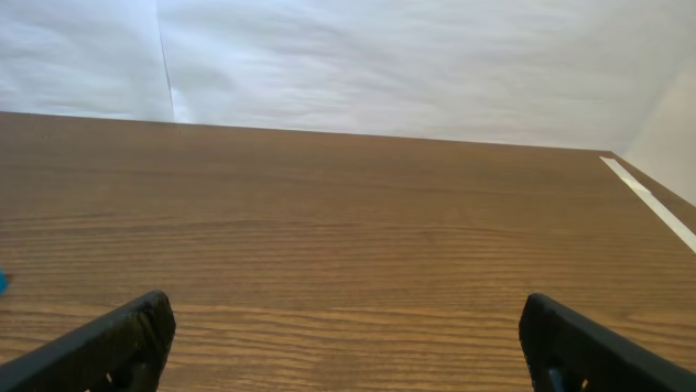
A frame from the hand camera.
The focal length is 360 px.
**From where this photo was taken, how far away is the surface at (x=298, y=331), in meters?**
0.289 meters

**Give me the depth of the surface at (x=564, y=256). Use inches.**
16.0 inches

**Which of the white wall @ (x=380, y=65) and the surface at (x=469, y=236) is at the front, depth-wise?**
the surface at (x=469, y=236)

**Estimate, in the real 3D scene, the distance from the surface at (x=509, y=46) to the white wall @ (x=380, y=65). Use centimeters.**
20.3 centimeters

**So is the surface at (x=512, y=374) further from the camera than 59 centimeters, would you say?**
no

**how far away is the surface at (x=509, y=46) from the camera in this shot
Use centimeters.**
56.7 centimeters

